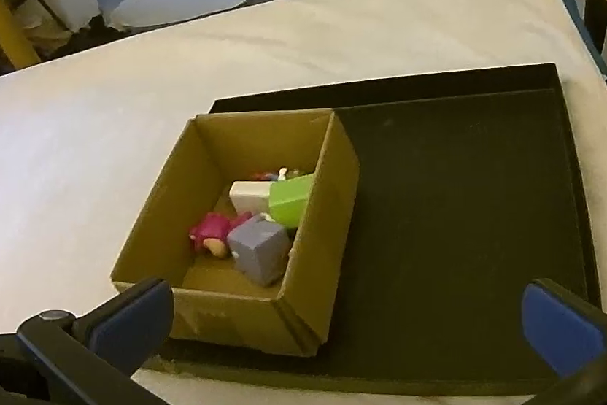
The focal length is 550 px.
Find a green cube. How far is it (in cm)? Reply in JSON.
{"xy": [287, 194], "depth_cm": 45.3}
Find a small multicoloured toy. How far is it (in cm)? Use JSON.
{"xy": [211, 234], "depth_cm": 46.8}
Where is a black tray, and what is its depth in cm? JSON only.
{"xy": [470, 204], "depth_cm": 47.2}
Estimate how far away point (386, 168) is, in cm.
52.6
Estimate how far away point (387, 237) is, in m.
0.470
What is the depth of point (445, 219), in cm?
46.7
